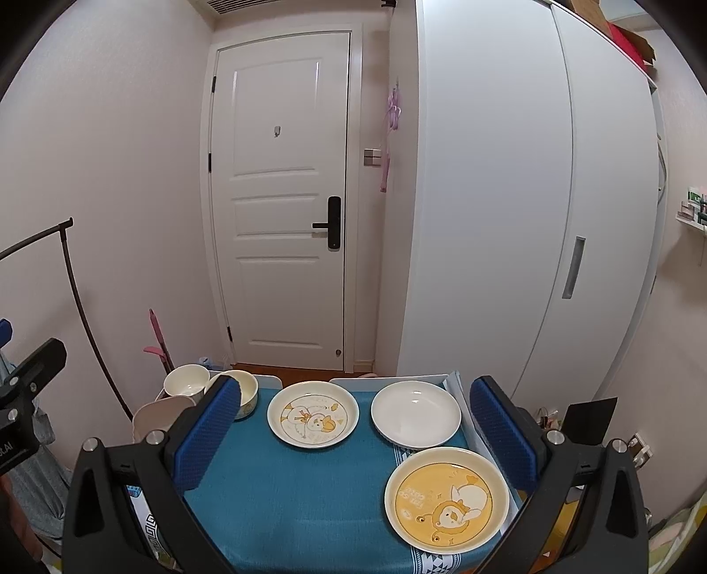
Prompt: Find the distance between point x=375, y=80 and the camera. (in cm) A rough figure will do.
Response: ~98 cm.

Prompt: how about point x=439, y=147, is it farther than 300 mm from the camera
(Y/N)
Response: Y.

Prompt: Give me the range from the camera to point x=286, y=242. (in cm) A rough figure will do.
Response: ~139 cm.

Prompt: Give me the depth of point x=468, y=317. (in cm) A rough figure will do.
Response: ~70 cm.

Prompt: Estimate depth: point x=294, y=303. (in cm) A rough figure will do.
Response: ~155 cm.

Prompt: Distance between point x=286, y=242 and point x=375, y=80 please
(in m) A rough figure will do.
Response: ~0.96 m.

